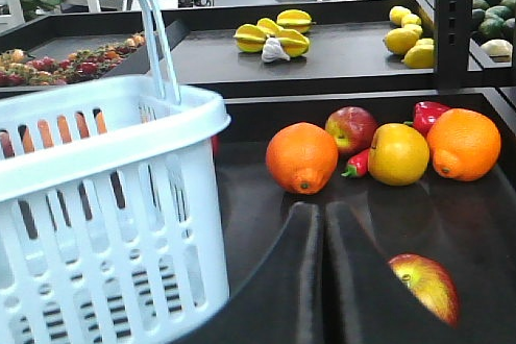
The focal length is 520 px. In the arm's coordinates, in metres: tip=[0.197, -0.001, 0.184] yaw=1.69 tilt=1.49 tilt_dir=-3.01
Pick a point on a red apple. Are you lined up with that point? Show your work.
Red apple: pixel (426, 286)
Going straight down, the gripper lands: below the picture
Offset right in the picture ~ 0.068 m
Offset up in the picture ~ 0.207 m
Picture right, in the arm's axes = (cos(yaw), sin(yaw)) = (cos(1.69), sin(1.69)) = (-0.119, 0.993)
Picture up, in the arm's axes = (-sin(yaw), cos(yaw)) = (-0.993, -0.119)
Move = offset right * picture right + offset up * picture up = 0.068 * (-0.119, 0.993) + 0.207 * (-0.993, -0.119) = (-0.214, 0.043) m
Goal = tip + move = (0.197, -0.001) + (-0.214, 0.043) = (-0.017, 0.042) m
Distance to move = sqrt((-0.214)**2 + 0.043**2) = 0.218 m
Lined up (within 0.02 m)? 0.218 >= 0.02, so no
